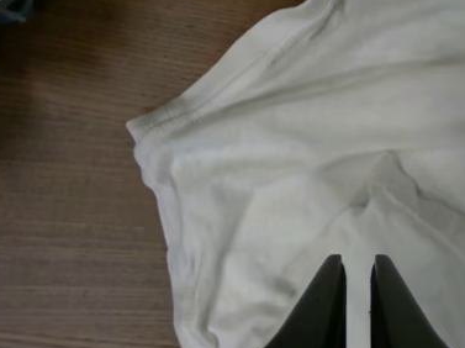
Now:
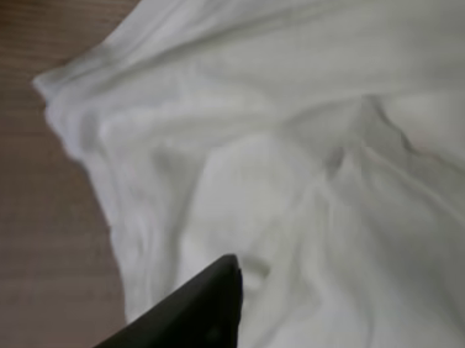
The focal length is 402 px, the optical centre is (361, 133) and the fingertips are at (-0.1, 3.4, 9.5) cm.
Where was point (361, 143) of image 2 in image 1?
[383, 188]
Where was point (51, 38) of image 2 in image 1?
[142, 90]
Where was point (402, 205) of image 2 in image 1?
[413, 242]
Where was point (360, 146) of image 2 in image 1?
[382, 190]
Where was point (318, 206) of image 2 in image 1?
[342, 239]
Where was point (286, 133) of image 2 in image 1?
[320, 177]
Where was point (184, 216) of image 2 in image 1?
[230, 241]
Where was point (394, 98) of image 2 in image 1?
[412, 152]
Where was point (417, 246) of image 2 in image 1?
[424, 279]
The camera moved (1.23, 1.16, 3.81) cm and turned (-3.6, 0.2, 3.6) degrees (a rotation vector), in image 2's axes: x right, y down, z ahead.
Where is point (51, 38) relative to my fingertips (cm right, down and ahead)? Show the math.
Same point in image 1: (142, 90)
Lens distortion: small
With the camera's turn undone = (142, 90) rotated by (3.6, -0.2, -3.6) degrees = (135, 78)
Shift in x = 135 - 51 = 84 px
Pixels from centre = 135 - 361 = -226 px
Depth = (focal length * move right - pixels from centre * move ahead) / shift = (402 * 1.23 - (-226) * 3.81) / 84 = (494.46 - (-861.06)) / 84 = 1355.52 / 84 = 16.1 cm
Right of the camera: about -12.6 cm
Down from the camera: about -3.9 cm
From the fingertips = (right, down, depth) - fingertips = (-12.6, -3.9, 16.1) - (-0.1, 3.4, 9.5) = (-12.5, -7.3, 6.6) cm
Between the fingers? no
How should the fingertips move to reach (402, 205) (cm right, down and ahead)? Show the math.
Same point in image 1: (413, 242)
Lens distortion: small
With the camera's turn undone = (413, 242) rotated by (3.6, -0.2, -3.6) degrees = (417, 212)
Shift in x = 417 - 402 = 15 px
Pixels from centre = 417 - 361 = 56 px
Depth = (focal length * move right - pixels from centre * move ahead) / shift = (402 * 1.23 - 56 * 3.81) / 15 = (494.46 - 213.36) / 15 = 281.1 / 15 = 18.7 cm
Right of the camera = (x - centre x) * depth / focal length = (402 - 361) * 18.7 / 402 = 1.9 cm
Down from the camera = (y - centre y) * depth / focal length = (205 - 133) * 18.7 / 402 = 3.3 cm
From the fingertips = (right, down, depth) - fingertips = (1.9, 3.3, 18.7) - (-0.1, 3.4, 9.5) = (2.0, -0.1, 9.2) cm
Between the fingers? no
